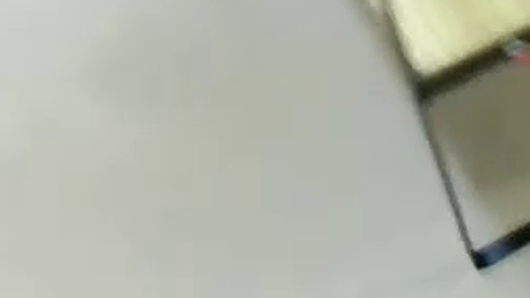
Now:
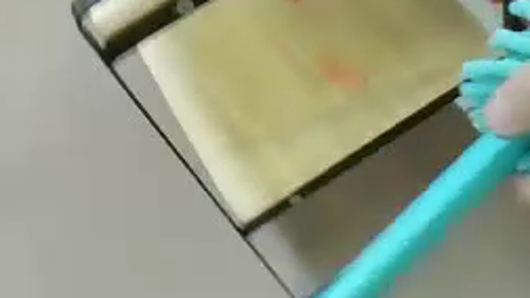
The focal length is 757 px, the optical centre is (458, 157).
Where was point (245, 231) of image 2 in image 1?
[426, 93]
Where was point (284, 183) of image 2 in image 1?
[501, 20]
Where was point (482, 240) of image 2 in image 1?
out of view
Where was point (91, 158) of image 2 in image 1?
[195, 53]
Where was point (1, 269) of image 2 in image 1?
[55, 187]
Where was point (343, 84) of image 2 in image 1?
out of view
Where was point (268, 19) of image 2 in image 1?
out of view
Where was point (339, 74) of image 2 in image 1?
out of view
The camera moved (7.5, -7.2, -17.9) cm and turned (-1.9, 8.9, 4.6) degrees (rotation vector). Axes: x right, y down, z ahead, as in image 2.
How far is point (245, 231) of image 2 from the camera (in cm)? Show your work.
Match in image 1: (426, 93)
Lens distortion: too large to triangulate
Depth by eye ≈ 43.2 cm
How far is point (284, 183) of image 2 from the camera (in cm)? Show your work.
Match in image 1: (501, 20)
Lens distortion: small
With the camera's turn undone = (501, 20) rotated by (1.9, -8.9, -4.6) degrees = (371, -5)
Disparity in y = -5 - 183 = -188 px
Pixels from centre = -5 - 157 = -162 px
Depth = (focal length · move down - pixels from centre · move ahead) / disparity = (757 · (-7.2) - (-162) · (-17.9)) / (-188) = (-5450.4 - 2899.8) / (-188) = -8350.2 / (-188) = 44.4 cm
